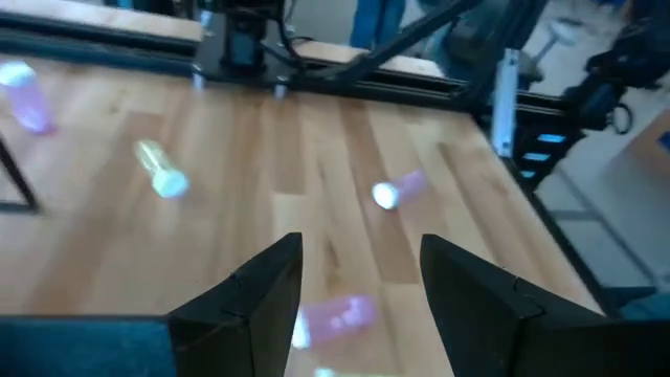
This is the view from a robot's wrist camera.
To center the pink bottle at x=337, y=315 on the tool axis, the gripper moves 1.0 cm to the left and 11.8 cm down.
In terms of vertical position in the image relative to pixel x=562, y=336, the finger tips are further up.
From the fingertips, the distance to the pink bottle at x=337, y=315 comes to 16.1 cm.
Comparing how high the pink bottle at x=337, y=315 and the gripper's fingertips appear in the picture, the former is lower.
